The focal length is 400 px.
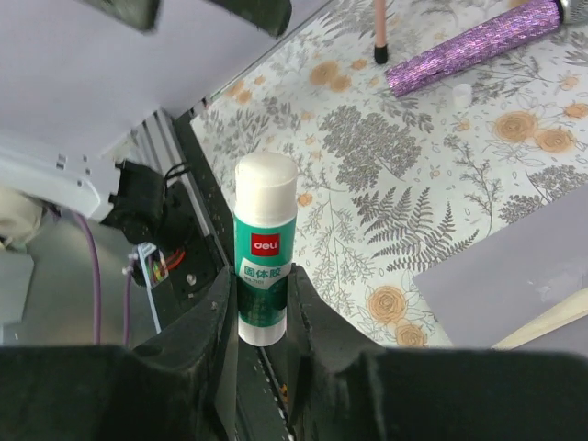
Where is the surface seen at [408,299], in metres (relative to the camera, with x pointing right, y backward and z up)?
(0.117, -0.419, -0.081)

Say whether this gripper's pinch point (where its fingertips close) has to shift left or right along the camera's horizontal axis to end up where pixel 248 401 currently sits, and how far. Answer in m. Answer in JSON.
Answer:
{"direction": "left", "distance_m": 0.040}

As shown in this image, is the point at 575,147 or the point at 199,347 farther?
the point at 575,147

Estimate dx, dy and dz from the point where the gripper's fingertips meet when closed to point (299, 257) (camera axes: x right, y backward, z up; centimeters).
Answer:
(1.8, -34.5, -2.6)

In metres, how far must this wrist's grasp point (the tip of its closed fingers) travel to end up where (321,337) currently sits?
0.070

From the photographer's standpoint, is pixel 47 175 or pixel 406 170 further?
pixel 406 170

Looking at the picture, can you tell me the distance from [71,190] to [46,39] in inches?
12.97

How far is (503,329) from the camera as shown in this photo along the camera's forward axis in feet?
1.196

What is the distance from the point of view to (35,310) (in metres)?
0.679

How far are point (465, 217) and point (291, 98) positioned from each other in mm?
320

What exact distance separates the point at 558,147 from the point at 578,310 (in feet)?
0.548

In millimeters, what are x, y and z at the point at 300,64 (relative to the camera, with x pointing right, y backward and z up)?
(10, -638, 249)

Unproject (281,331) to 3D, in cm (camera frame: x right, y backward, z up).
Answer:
(-0.5, -14.5, -4.0)

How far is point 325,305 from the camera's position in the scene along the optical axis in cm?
10.4

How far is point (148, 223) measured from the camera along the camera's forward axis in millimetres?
486

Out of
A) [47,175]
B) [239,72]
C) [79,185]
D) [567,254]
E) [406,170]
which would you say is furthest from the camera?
[239,72]

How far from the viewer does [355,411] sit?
0.127ft

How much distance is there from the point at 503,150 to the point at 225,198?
36.0 centimetres

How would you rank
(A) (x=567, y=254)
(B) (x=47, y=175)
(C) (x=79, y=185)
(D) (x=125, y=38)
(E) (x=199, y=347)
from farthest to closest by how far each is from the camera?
1. (D) (x=125, y=38)
2. (C) (x=79, y=185)
3. (B) (x=47, y=175)
4. (A) (x=567, y=254)
5. (E) (x=199, y=347)

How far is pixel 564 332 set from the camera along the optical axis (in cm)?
35.2

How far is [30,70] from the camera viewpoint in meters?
0.613

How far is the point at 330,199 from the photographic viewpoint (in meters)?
0.508

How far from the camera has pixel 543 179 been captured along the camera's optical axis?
411 millimetres

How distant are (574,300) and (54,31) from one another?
751 mm

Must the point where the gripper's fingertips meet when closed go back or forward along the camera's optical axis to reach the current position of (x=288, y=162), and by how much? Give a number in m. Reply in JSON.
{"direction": "back", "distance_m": 0.034}

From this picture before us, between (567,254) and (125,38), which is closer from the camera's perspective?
(567,254)

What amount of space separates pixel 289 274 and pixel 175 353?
0.211 feet
